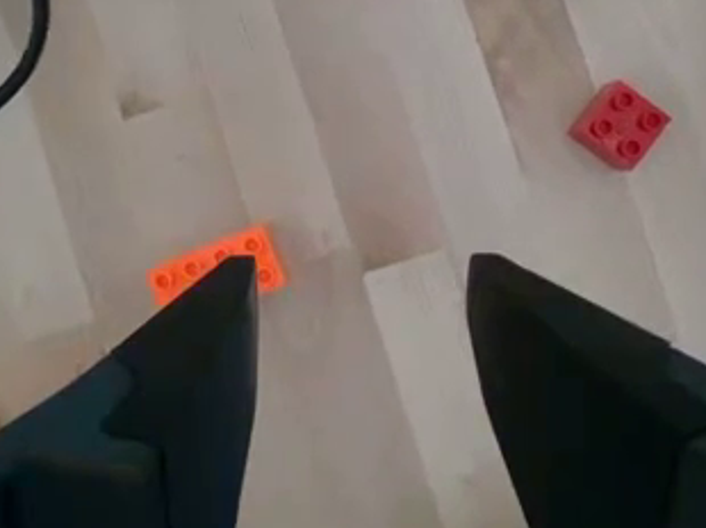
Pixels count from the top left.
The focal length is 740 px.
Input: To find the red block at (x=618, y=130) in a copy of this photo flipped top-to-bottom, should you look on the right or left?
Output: right
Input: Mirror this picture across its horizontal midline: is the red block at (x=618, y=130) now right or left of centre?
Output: right
